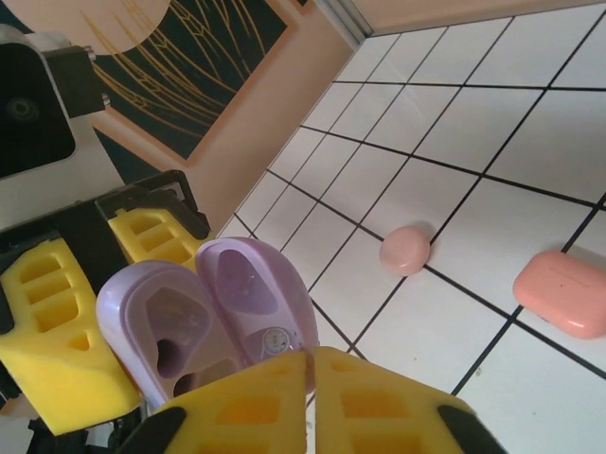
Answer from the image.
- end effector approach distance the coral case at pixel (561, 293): 5 inches
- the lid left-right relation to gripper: left
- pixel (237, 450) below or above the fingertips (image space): below
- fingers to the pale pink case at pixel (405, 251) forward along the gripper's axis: 9 inches
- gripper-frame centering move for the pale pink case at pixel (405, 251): right: 4 inches, down: 4 inches
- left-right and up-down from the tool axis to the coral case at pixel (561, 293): right: 6 inches, down: 3 inches
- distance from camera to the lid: 4 inches
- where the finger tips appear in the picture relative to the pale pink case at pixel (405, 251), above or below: below
